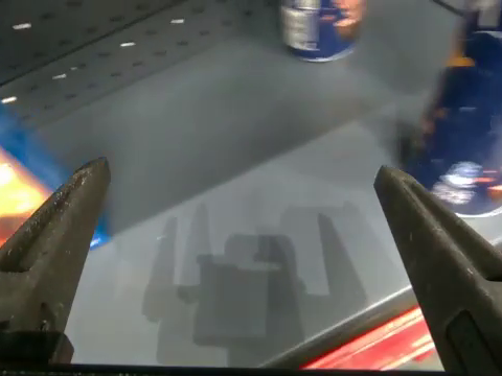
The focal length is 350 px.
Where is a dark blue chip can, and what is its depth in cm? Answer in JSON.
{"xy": [321, 21], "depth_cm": 28.3}
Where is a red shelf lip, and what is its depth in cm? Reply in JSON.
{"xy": [397, 343], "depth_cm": 20.3}
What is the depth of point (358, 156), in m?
0.26
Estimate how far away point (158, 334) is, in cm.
22.2
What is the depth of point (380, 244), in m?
0.22
